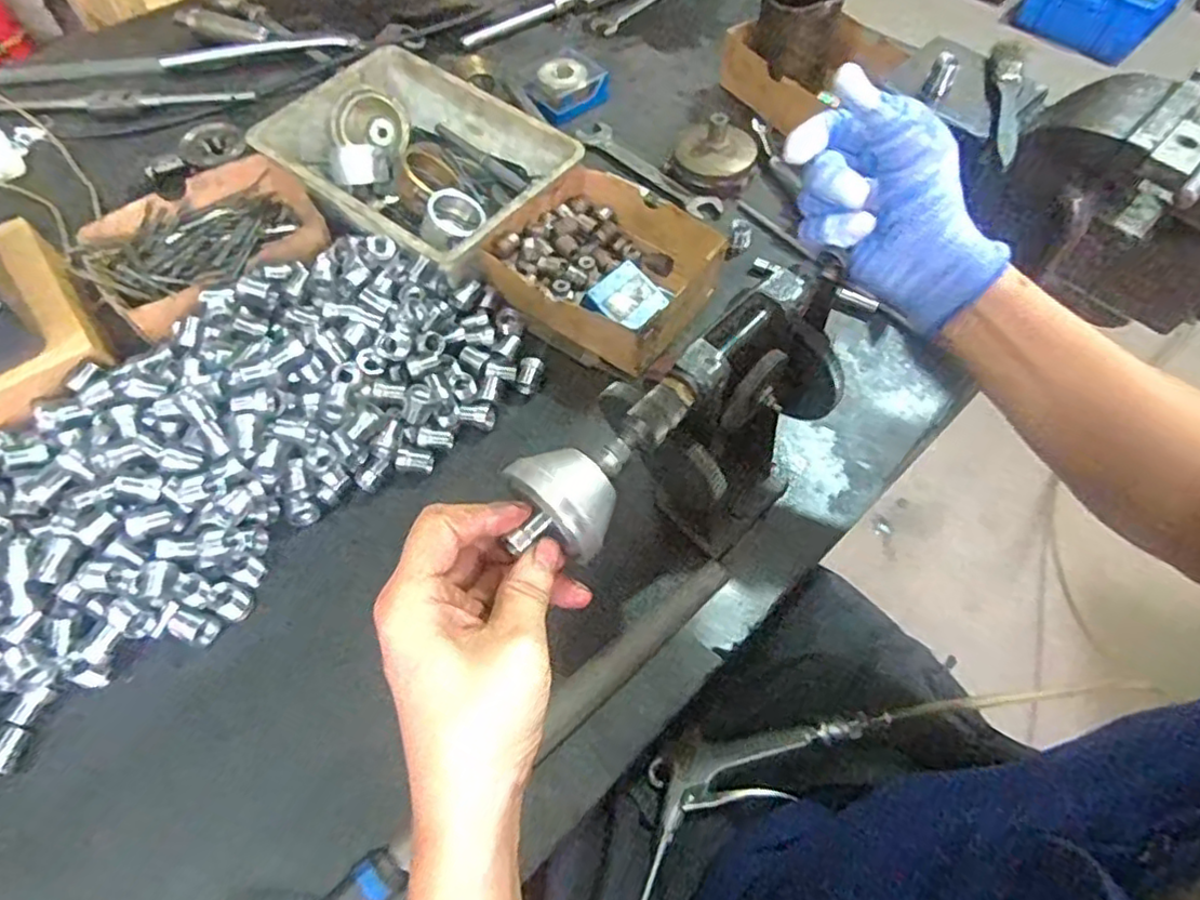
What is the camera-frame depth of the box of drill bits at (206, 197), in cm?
57.9
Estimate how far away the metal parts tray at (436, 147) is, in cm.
61.4
